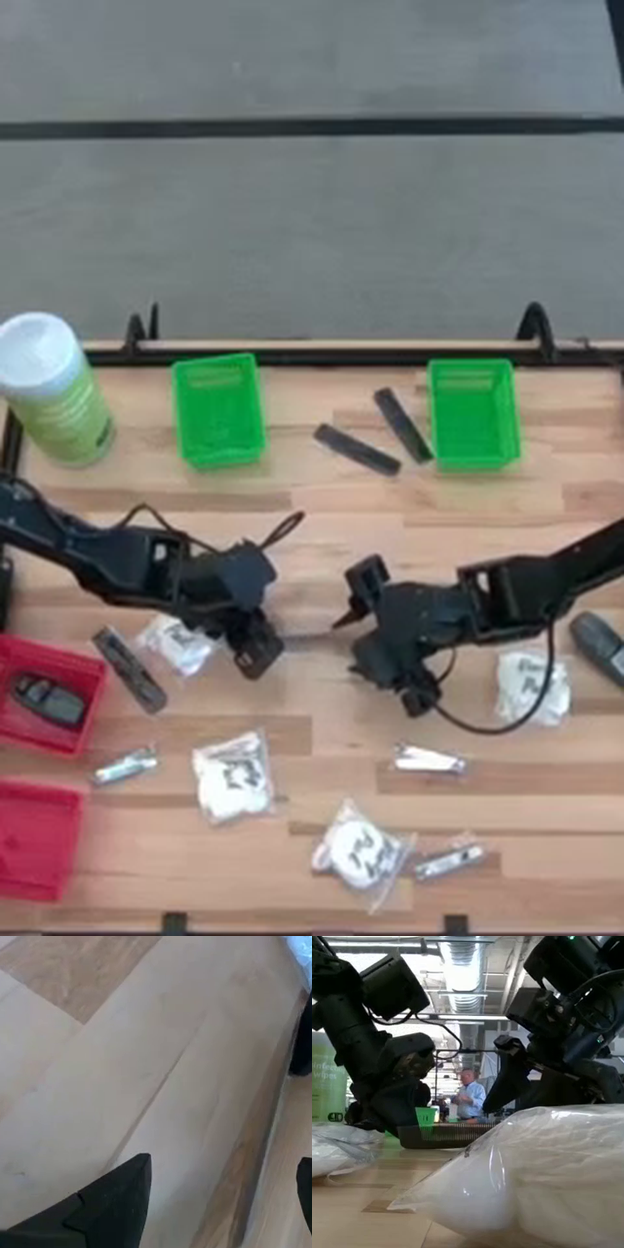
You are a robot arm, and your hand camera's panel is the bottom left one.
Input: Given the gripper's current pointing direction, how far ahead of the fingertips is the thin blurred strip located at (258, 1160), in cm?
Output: 4.0 cm.
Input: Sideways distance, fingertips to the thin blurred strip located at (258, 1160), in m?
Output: Right 0.020 m.
